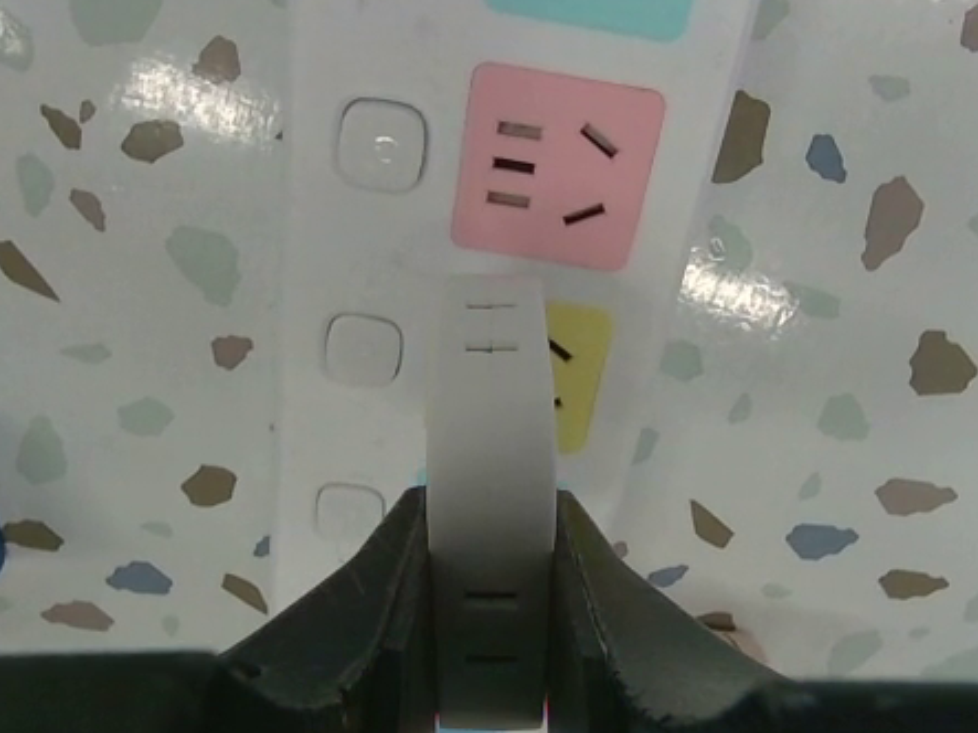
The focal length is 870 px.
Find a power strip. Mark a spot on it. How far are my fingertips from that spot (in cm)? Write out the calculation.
Where the fingertips would meet: at (492, 510), depth ~ 14.9 cm
Power strip: at (519, 38), depth ~ 14.5 cm
Ahead = object depth - fingertip depth = 14.5 - 14.9 = -0.4 cm
Right of the fingertips ~ 0.5 cm
Down from the fingertips ~ -7.9 cm
Straight-line distance = sqrt(ahead**2 + right**2 + down**2) = sqrt((-0.4)**2 + 0.5**2 + (-7.9)**2) = 7.9 cm
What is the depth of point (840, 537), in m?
0.234
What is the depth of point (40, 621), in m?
0.257
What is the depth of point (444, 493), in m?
0.109
